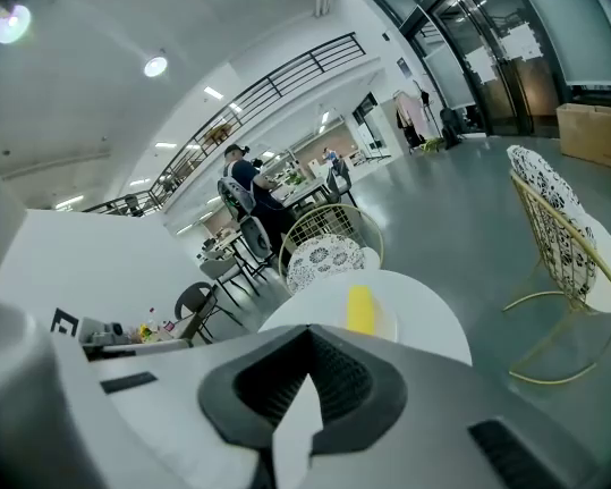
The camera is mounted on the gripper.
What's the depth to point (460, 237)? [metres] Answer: 1.07 m
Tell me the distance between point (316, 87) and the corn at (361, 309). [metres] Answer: 5.00 m
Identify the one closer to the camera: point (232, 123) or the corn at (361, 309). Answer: The corn at (361, 309)
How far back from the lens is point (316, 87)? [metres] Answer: 3.34 m
